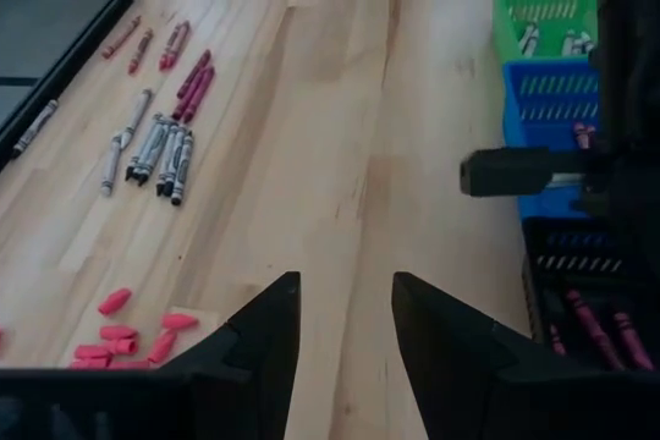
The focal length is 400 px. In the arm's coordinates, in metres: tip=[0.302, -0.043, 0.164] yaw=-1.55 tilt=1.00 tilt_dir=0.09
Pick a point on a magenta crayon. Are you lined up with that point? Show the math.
Magenta crayon: at (589, 323)
Going straight down, the gripper lands at: (363, 420)
Offset right in the image ≈ 0.149 m
Offset up in the image ≈ 0.051 m
Image right, in the arm's axes = (cos(yaw), sin(yaw)) = (cos(-1.55), sin(-1.55)) = (0.021, -1.000)
Image up, in the arm's axes = (-sin(yaw), cos(yaw)) = (1.000, 0.021)
Move = offset right × image right + offset up × image up = 0.149 × (0.021, -1.000) + 0.051 × (1.000, 0.021) = (0.054, -0.148) m
Goal = tip + move = (0.302, -0.043) + (0.054, -0.148) = (0.356, -0.191) m
Length of the move = √(0.054² + (-0.148)²) = 0.158 m
Lined up (within 0.02 m)? 0.158 ≥ 0.02, so no
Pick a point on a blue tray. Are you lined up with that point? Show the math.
Blue tray: at (551, 102)
Going straight down, the gripper lands at: (363, 420)
Offset right in the image ≈ 0.178 m
Offset up in the image ≈ 0.235 m
Image right, in the arm's axes = (cos(yaw), sin(yaw)) = (cos(-1.55), sin(-1.55)) = (0.021, -1.000)
Image up, in the arm's axes = (-sin(yaw), cos(yaw)) = (1.000, 0.021)
Move = offset right × image right + offset up × image up = 0.178 × (0.021, -1.000) + 0.235 × (1.000, 0.021) = (0.239, -0.173) m
Goal = tip + move = (0.302, -0.043) + (0.239, -0.173) = (0.541, -0.216) m
Length of the move = √(0.239² + (-0.173)²) = 0.295 m
Lined up (within 0.02 m)? 0.295 ≥ 0.02, so no
